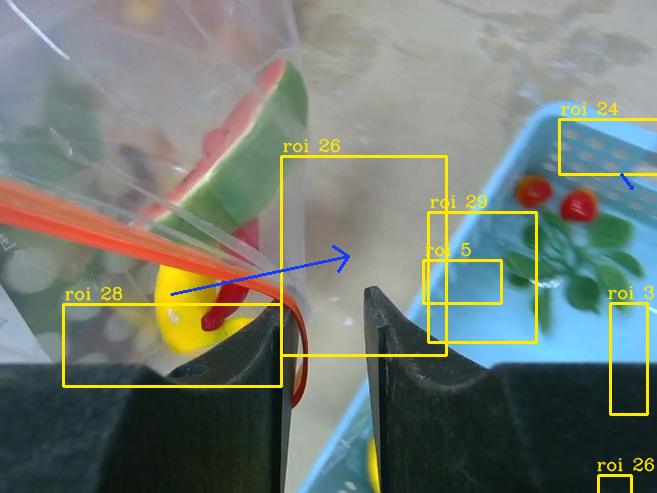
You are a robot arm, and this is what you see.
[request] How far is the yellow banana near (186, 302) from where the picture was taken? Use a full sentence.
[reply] The z-distance from the camera to the yellow banana near (186, 302) is 20.3 centimetres.
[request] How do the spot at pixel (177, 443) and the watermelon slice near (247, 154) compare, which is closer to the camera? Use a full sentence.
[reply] In this photo, of the spot at pixel (177, 443) and the watermelon slice near (247, 154), the one closer to the camera is the spot at pixel (177, 443).
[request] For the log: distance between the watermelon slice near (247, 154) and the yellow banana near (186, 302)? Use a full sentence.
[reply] The distance from the watermelon slice near (247, 154) to the yellow banana near (186, 302) is 8.3 centimetres.
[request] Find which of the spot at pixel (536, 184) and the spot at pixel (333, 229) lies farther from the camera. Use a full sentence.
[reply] Seen from the camera, of the spot at pixel (536, 184) and the spot at pixel (333, 229) the further one is the spot at pixel (333, 229).
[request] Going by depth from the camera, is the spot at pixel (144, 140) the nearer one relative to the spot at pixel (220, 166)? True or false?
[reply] False
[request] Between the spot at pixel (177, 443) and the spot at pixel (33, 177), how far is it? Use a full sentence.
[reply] The distance from the spot at pixel (33, 177) to the spot at pixel (177, 443) is 27.1 centimetres.
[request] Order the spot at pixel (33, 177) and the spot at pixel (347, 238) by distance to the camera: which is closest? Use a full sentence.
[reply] Of the spot at pixel (33, 177) and the spot at pixel (347, 238), the shallower in depth is the spot at pixel (33, 177).
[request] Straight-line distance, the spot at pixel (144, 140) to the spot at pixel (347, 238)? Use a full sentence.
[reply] As the crow flies, the spot at pixel (144, 140) to the spot at pixel (347, 238) is 17.7 centimetres.
